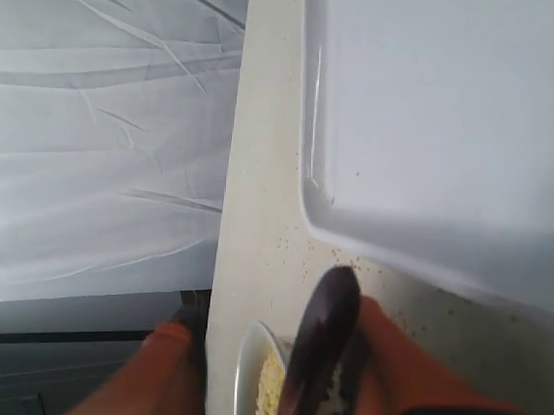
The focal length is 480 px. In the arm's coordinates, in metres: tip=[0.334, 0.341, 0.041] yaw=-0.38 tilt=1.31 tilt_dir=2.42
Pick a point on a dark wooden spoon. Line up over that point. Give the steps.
Dark wooden spoon: pixel (331, 315)
Where the gripper would land: (493, 330)
Gap right in the image ~ 0.030 m (measured parallel to the ground, though from here the point appears left of the landing spot)
Gap up in the image ~ 0.015 m
Image right, in the arm's axes = (cos(yaw), sin(yaw)) = (cos(-0.38), sin(-0.38)) = (0.929, -0.371)
Image up, in the arm's axes = (-sin(yaw), cos(yaw)) = (0.371, 0.929)
Move = gap right * image right + gap up * image up = 0.030 * (0.929, -0.371) + 0.015 * (0.371, 0.929) = (0.033, 0.003) m
Goal = tip + move = (0.334, 0.341) + (0.033, 0.003) = (0.367, 0.344) m
Distance to move = sqrt(0.033**2 + 0.003**2) = 0.033 m
Lined up before moving (within 0.02 m)? 0.033 >= 0.02, so no
